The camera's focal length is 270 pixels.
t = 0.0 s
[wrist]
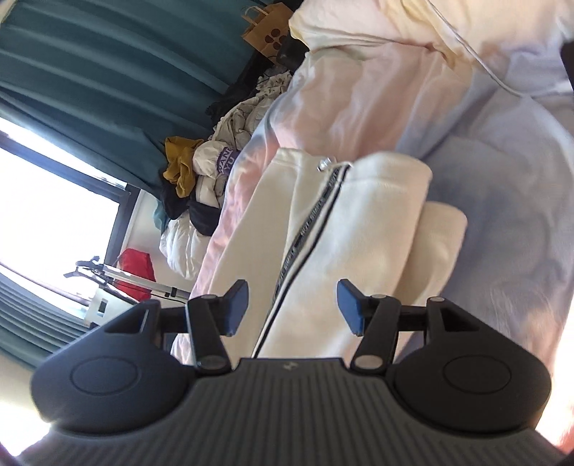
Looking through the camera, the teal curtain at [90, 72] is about 0.942 m away.
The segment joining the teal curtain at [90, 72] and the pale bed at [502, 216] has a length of 1.669 m.
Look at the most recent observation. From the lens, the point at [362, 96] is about 0.290 m away.
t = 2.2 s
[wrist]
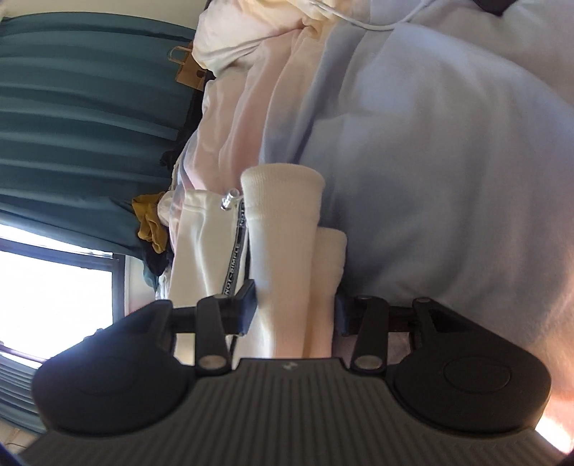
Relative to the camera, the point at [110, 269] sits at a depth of 1.403 m.
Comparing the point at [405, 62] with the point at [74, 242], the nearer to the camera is the point at [405, 62].
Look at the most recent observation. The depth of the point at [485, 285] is 0.078 m.
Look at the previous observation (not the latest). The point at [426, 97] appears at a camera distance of 0.223 m.
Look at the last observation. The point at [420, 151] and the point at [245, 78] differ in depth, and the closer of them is the point at [420, 151].
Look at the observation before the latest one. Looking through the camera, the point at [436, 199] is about 0.191 m away.
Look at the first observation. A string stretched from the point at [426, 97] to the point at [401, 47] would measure 0.121 m.
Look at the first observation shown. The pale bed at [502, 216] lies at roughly 0.145 m from the camera.
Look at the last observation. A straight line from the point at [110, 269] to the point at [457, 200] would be 1.820 m long.
